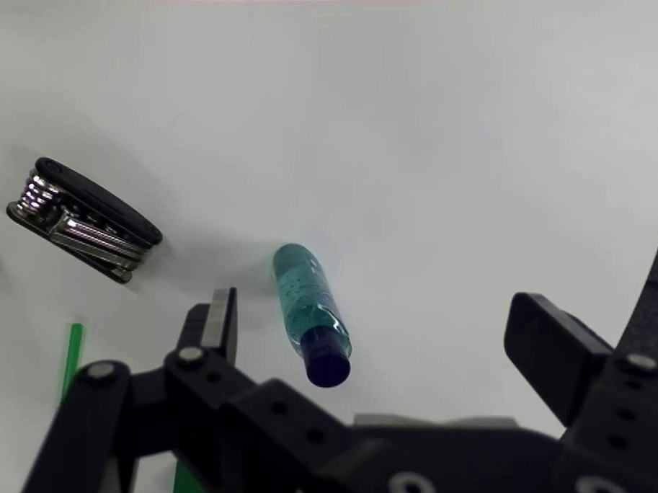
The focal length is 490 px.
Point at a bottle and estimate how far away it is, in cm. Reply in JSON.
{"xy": [314, 325], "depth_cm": 27.4}
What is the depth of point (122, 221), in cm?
31.2
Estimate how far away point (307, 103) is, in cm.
30.8
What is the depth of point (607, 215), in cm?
35.7
